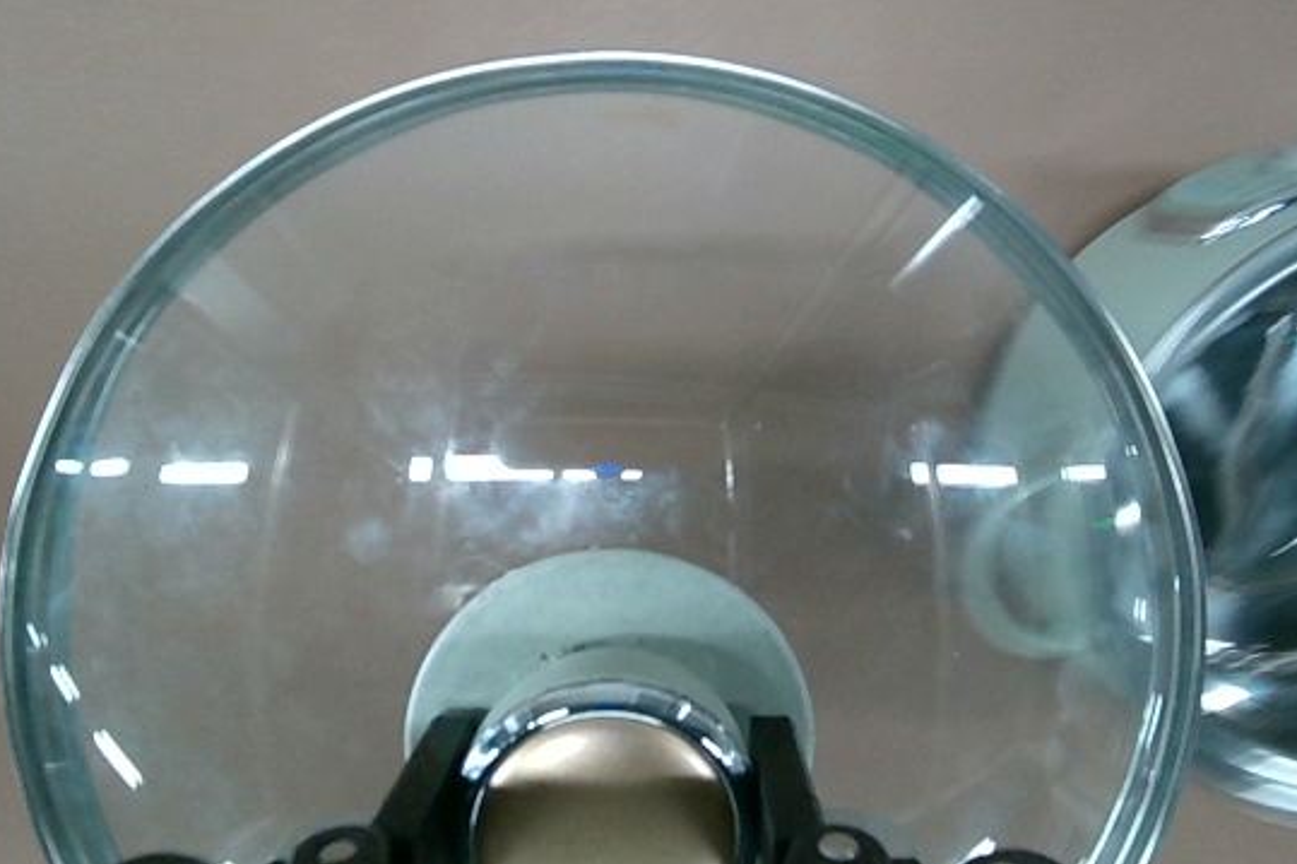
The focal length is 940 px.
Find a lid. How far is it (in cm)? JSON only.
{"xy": [679, 311], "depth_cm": 37.5}
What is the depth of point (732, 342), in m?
0.38
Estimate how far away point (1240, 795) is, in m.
0.35
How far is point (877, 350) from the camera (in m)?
0.36
